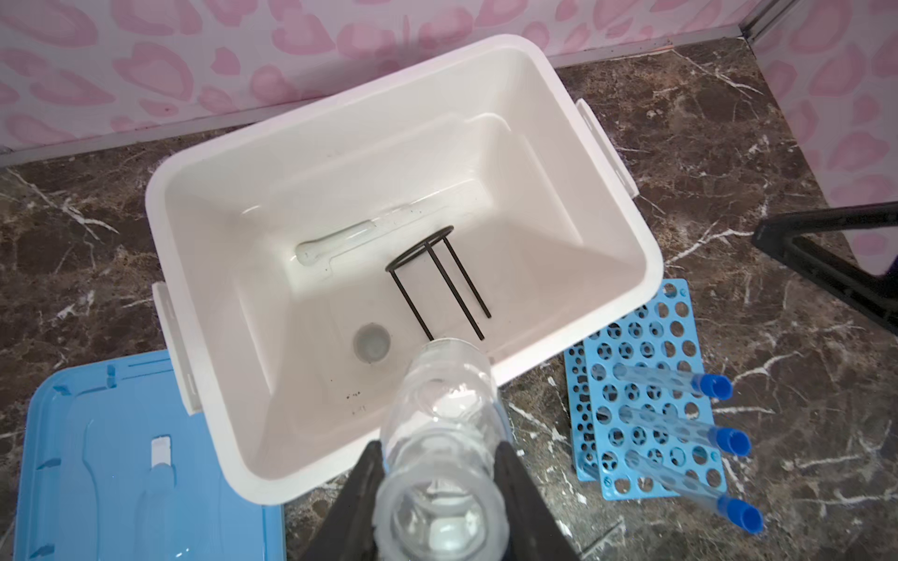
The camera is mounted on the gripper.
1. How much is the width of the white cup (cm)?
4
2. i need the depth for the white pestle
Give it in cm.
39
3. Judging from the image, how far is the white storage box at (x=602, y=195) from the white cup at (x=372, y=341) (cm)?
25
4. Which one is closer up, the white cup or the white storage box?
white storage box
